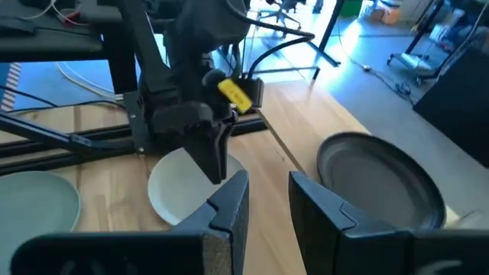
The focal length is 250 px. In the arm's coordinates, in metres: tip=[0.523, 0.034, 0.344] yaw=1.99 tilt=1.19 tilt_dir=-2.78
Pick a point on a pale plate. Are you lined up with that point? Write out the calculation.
Pale plate: at (179, 190)
Spot straight below the gripper: below the picture
Offset right in the picture ≈ -0.099 m
Offset up in the picture ≈ 0.223 m
Picture right, in the arm's axes = (cos(yaw), sin(yaw)) = (cos(1.99), sin(1.99)) = (-0.407, 0.913)
Picture up, in the arm's axes = (-sin(yaw), cos(yaw)) = (-0.913, -0.407)
Move = offset right · picture right + offset up · picture up = -0.099 · (-0.407, 0.913) + 0.223 · (-0.913, -0.407) = (-0.163, -0.181) m
Goal = tip + move = (0.523, 0.034) + (-0.163, -0.181) = (0.360, -0.147) m
Length of the move = √((-0.163)² + (-0.181)²) = 0.244 m
Lined up (within 0.02 m)? 0.244 ≥ 0.02, so no
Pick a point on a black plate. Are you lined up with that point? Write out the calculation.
Black plate: at (382, 179)
Spot straight below the gripper: below the picture
Offset right in the picture ≈ 0.241 m
Offset up in the picture ≈ 0.186 m
Picture right, in the arm's axes = (cos(yaw), sin(yaw)) = (cos(1.99), sin(1.99)) = (-0.407, 0.913)
Picture up, in the arm's axes = (-sin(yaw), cos(yaw)) = (-0.913, -0.407)
Move = offset right · picture right + offset up · picture up = 0.241 · (-0.407, 0.913) + 0.186 · (-0.913, -0.407) = (-0.268, 0.144) m
Goal = tip + move = (0.523, 0.034) + (-0.268, 0.144) = (0.255, 0.178) m
Length of the move = √((-0.268)² + 0.144²) = 0.304 m
Lined up (within 0.02 m)? 0.304 ≥ 0.02, so no
